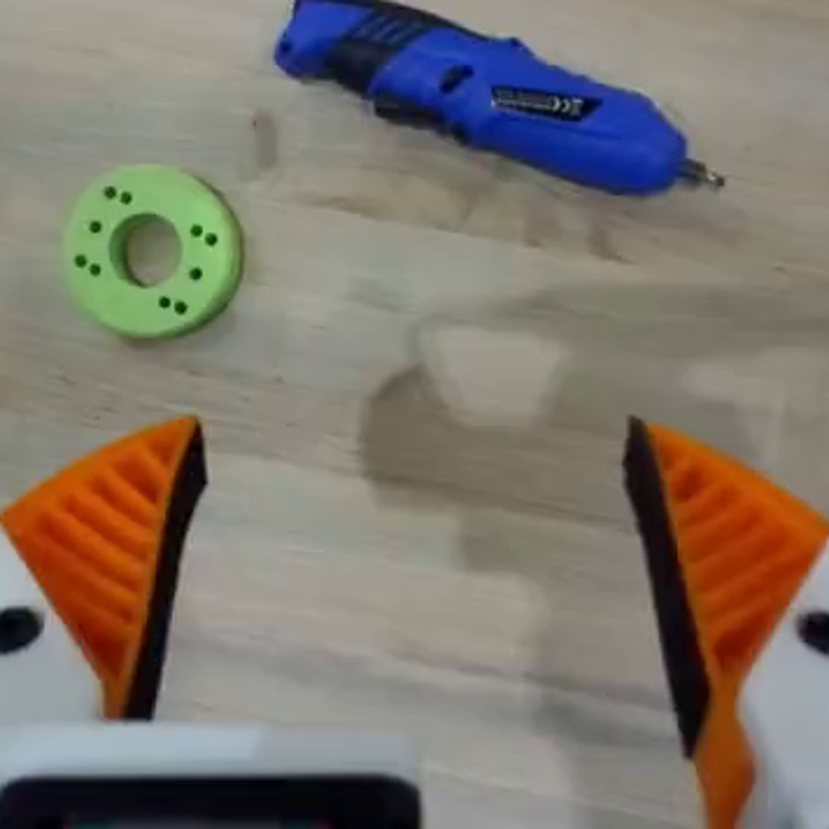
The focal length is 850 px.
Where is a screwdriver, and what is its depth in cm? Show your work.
Pixel: (483, 89)
Opposite edges: (485, 150), (521, 44)
Span in pixels = √((521 - 485)² + (150 - 44)²) = 112 px
Physical span ≈ 5.2 cm
Depth = focal length × physical span / span in pixels = 850 × 5.2 / 112 = 39.5 cm
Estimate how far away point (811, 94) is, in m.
0.433
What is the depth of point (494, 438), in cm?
44.9
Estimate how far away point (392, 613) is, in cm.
45.6
